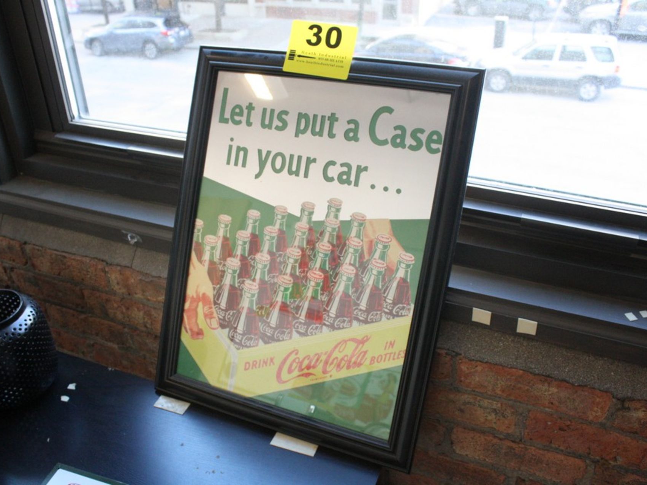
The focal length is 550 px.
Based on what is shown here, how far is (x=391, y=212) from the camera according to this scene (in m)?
0.86

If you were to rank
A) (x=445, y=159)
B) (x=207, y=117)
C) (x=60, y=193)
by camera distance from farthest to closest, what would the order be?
(x=60, y=193) → (x=207, y=117) → (x=445, y=159)

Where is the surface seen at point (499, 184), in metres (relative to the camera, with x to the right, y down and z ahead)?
(0.32, -0.11, 1.01)

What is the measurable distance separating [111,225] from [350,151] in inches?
23.6

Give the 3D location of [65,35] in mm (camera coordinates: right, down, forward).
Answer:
(-579, -463, 1212)

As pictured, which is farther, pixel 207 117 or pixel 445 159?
pixel 207 117

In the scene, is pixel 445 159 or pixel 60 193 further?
pixel 60 193

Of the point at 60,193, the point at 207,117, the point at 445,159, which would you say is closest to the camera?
the point at 445,159

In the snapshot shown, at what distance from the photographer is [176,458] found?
3.08 ft

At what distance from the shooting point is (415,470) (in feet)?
3.65

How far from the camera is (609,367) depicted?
897 millimetres

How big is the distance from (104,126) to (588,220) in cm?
104

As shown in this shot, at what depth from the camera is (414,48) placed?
958 mm

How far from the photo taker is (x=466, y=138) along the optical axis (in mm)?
790

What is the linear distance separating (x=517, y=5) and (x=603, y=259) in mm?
449

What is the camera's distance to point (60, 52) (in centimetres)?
122

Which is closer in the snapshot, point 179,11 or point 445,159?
point 445,159

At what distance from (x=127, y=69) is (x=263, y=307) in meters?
0.63

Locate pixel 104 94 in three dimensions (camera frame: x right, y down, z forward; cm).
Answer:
(-50, -34, 125)

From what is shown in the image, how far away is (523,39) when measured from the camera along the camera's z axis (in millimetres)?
892

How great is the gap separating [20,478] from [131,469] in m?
0.19

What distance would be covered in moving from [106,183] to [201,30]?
0.42 meters

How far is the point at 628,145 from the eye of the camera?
906 millimetres
